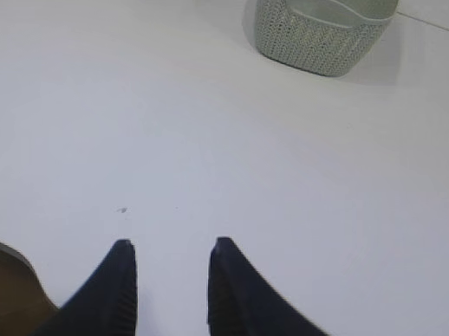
wrist-cam vertical offset from the gripper axis to the basket at column 321, row 18: up: 2.3 cm
left or right from the gripper to the basket at column 321, row 18: right
distance camera to the basket at column 321, row 18: 46.0 cm
